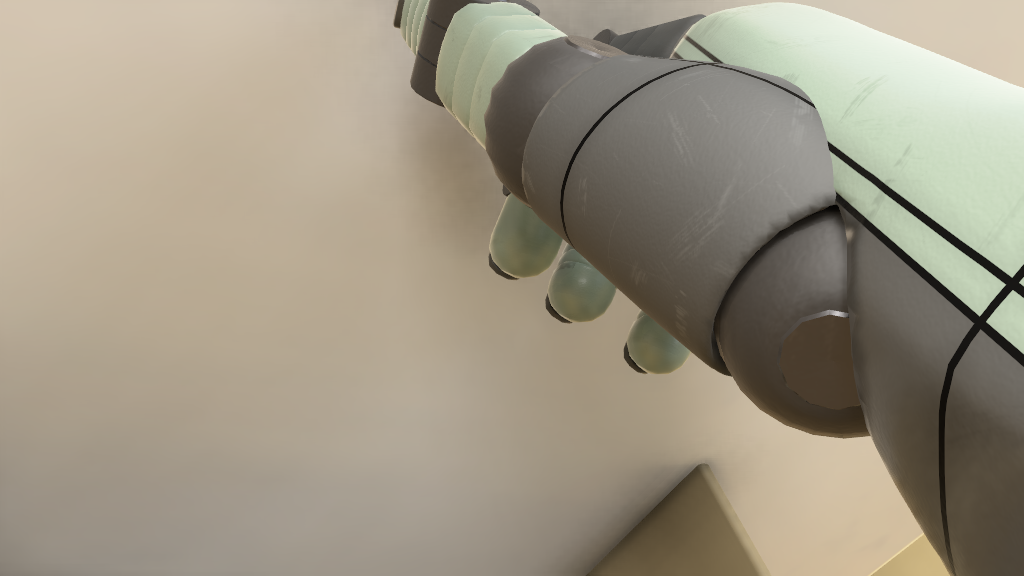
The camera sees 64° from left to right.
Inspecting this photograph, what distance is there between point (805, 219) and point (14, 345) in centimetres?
23.3

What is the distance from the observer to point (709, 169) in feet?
0.320

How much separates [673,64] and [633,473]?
0.988 ft

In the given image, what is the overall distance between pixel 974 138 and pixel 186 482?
0.289 m

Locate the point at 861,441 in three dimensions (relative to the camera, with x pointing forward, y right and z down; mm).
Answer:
(435, 185, 81)

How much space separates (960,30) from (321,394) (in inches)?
9.71

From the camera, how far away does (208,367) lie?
0.876 ft

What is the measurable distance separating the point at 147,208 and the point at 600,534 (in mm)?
284

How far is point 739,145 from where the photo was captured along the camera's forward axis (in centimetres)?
9.7

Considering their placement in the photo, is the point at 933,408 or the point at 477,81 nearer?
the point at 933,408

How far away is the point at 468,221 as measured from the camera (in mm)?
259

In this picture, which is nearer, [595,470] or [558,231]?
[558,231]

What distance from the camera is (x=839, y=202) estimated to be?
89 mm

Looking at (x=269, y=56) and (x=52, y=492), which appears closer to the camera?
(x=269, y=56)

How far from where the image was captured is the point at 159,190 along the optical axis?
0.221 metres

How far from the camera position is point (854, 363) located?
8.3cm

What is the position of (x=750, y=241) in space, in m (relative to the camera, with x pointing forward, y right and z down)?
(0.092, 0.027, -0.005)

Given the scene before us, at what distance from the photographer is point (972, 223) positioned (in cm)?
7.4

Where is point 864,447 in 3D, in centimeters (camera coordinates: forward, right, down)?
(44.0, 18.9, 8.6)

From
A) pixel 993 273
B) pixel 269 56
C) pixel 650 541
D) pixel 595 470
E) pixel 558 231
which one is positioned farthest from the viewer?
pixel 650 541

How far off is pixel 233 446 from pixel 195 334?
5.7cm

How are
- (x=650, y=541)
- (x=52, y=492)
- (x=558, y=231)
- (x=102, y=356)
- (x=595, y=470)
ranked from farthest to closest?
(x=650, y=541)
(x=595, y=470)
(x=52, y=492)
(x=102, y=356)
(x=558, y=231)

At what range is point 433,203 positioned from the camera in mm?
250
